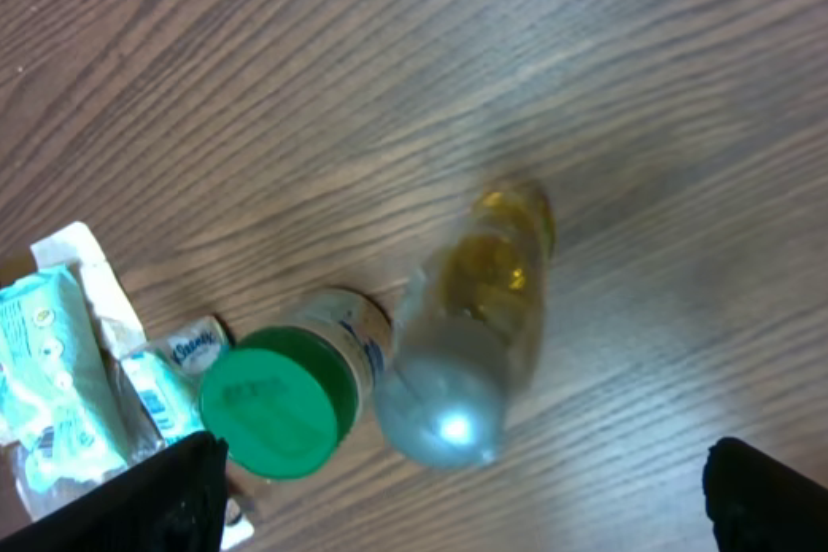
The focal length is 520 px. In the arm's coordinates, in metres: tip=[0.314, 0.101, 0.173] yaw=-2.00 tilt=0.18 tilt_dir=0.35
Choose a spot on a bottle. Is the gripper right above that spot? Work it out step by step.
Bottle: at (471, 307)
Going straight down, the gripper lands at: (489, 407)
Gap right in the image ≈ -0.007 m
Gap up in the image ≈ 0.013 m
Image right, in the arm's axes = (cos(yaw), sin(yaw)) = (cos(-2.00), sin(-2.00)) = (-0.416, -0.909)
Image up, in the arm's axes = (-sin(yaw), cos(yaw)) = (0.909, -0.416)
Move = gap right × image right + gap up × image up = -0.007 × (-0.416, -0.909) + 0.013 × (0.909, -0.416) = (0.015, 0.001) m
Goal = tip + move = (0.314, 0.101) + (0.015, 0.001) = (0.329, 0.102) m
Length of the move = √(0.015² + 0.001²) = 0.015 m
Lined up (within 0.02 m)? 0.015 < 0.02, so yes
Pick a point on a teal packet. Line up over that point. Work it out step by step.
Teal packet: at (35, 347)
Going straight down, the gripper lands at: (489, 407)
Gap right in the image ≈ -0.274 m
Gap up in the image ≈ -0.065 m, after correcting for the viewing angle (in raw pixels, the point is above the landing spot)
Image right, in the arm's axes = (cos(yaw), sin(yaw)) = (cos(-2.00), sin(-2.00)) = (-0.416, -0.909)
Image up, in the arm's axes = (-sin(yaw), cos(yaw)) = (0.909, -0.416)
Move = gap right × image right + gap up × image up = -0.274 × (-0.416, -0.909) + (-0.065) × (0.909, -0.416) = (0.055, 0.276) m
Goal = tip + move = (0.314, 0.101) + (0.055, 0.276) = (0.369, 0.377) m
Length of the move = √(0.055² + 0.276²) = 0.281 m
Lined up to begin with (within 0.02 m)? 0.281 ≥ 0.02, so no
